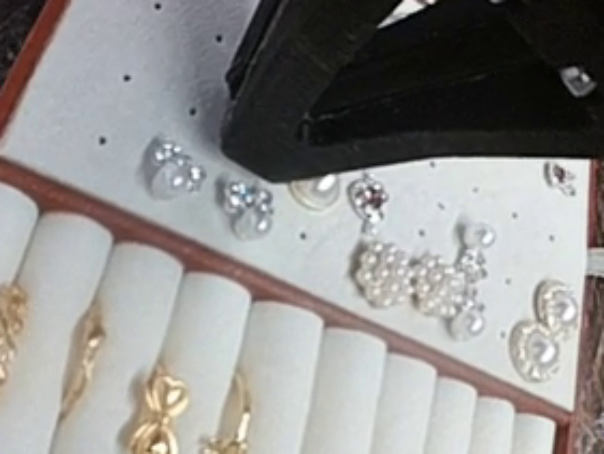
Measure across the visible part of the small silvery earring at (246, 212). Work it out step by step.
True size ≈ 1.1 cm
Opposite edges: (246, 181), (246, 239)
Apparent size = 239 - 181 = 58 px
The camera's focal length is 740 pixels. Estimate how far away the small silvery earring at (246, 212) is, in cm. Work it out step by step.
Depth = focal length * true size / apparent size = 740 * 1.1 / 58 = 14.0 cm
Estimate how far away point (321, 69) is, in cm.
10.4
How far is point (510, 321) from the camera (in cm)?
17.3
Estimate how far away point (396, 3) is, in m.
0.087
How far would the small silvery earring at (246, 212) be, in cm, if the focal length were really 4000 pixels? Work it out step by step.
Depth = focal length * true size / apparent size = 4000 * 1.1 / 58 = 75.9 cm
